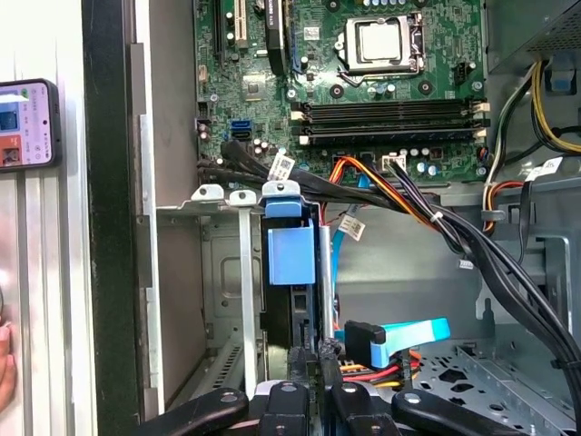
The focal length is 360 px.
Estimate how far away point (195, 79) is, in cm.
30.5
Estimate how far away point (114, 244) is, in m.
0.151
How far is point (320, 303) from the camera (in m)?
0.177
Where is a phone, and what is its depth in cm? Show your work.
Pixel: (31, 141)
Edge pixels: (30, 80), (30, 167)
Span in the image = 167 − 80 = 87 px
True span ≈ 7.8 cm
Depth = focal length × true span ÷ span in the image = 360 × 7.8 ÷ 87 = 32.3 cm
